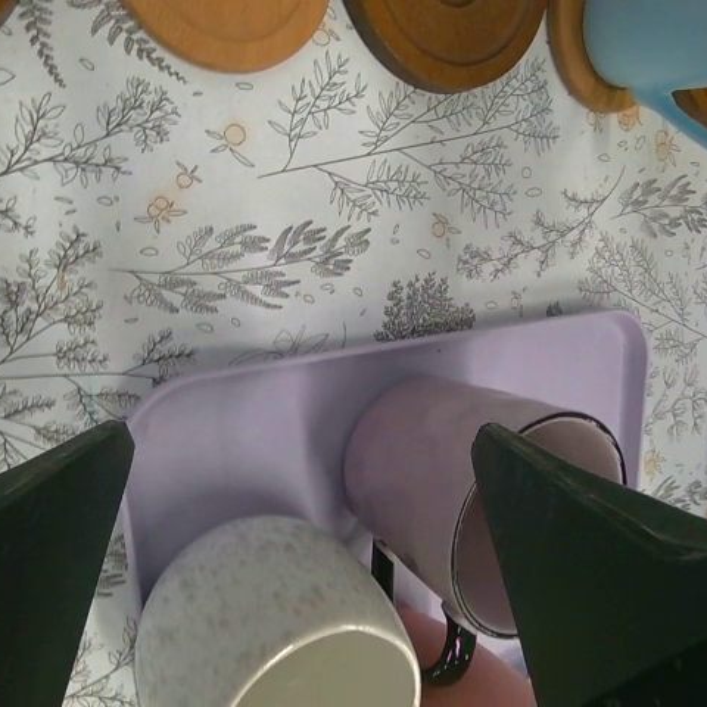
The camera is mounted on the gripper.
### Tell me the gap between the fingertips and the mauve cup near [407, 464]. Tell me briefly.
90 mm from the fingertips.

### Compute the distance between the fingertips and the dark handle near [452, 663]. Tell me briefly.
Approximately 131 mm.

### Please estimate how far the pale blue cup near [653, 47] lies ahead of the gripper tips along its pointing axis. Tell me briefly.
191 mm in the pointing direction.

